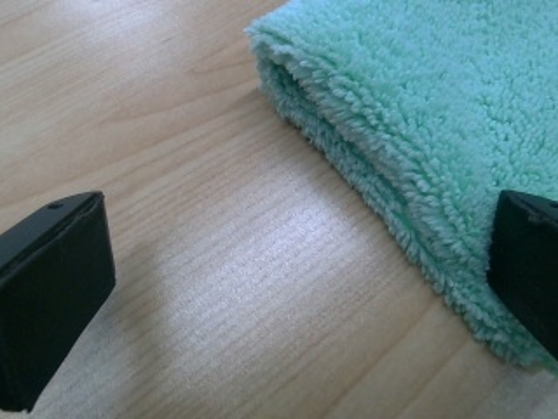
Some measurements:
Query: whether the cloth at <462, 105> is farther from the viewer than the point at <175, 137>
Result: Nope.
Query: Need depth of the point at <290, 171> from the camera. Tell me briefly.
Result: The point at <290, 171> sits about 11.4 cm away.
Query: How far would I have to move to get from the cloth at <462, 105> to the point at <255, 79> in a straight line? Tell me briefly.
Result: ~6.6 cm
